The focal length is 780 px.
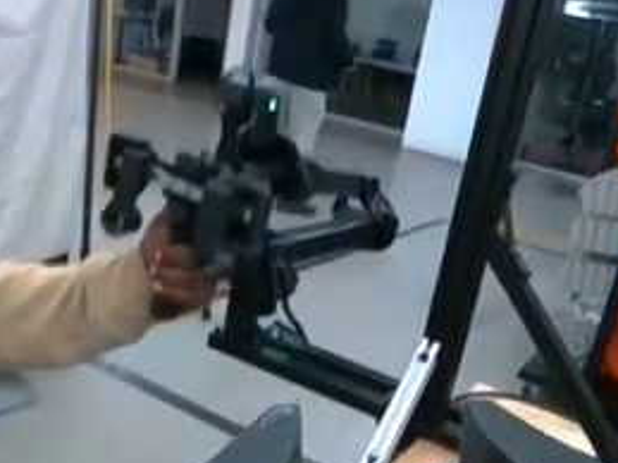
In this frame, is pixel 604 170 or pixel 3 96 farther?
pixel 604 170

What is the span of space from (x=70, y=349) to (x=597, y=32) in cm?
473.4

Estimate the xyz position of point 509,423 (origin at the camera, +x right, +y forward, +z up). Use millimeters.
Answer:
(26, 97, -25)

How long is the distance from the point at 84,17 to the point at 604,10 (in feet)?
11.138

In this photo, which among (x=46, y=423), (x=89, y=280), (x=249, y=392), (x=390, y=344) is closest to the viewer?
(x=89, y=280)

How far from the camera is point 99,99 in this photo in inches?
109.08

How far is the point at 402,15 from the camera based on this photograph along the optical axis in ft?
17.590

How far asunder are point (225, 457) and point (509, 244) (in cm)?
69.4

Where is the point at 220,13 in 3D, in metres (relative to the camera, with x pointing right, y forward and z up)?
(-0.607, 5.405, 1.479)

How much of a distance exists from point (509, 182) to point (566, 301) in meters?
2.406

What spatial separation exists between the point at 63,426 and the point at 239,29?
3.814 metres

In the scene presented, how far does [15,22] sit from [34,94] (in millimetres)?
231

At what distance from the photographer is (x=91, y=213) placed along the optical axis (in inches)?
114.20

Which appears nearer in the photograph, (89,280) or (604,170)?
(89,280)

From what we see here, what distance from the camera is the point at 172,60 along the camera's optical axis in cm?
543.5

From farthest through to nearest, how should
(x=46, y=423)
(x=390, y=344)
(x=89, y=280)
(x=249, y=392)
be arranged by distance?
(x=390, y=344) > (x=249, y=392) > (x=46, y=423) > (x=89, y=280)

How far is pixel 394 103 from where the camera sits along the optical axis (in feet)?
17.761

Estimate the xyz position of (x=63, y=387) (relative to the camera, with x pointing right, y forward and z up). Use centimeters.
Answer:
(-77.2, 236.7, -49.2)

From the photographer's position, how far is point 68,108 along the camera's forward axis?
8.660 ft

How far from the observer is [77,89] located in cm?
266.4

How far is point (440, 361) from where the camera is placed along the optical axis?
77.9 cm

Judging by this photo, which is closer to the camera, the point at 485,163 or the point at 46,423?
the point at 485,163

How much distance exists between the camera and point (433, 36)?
532.1 centimetres
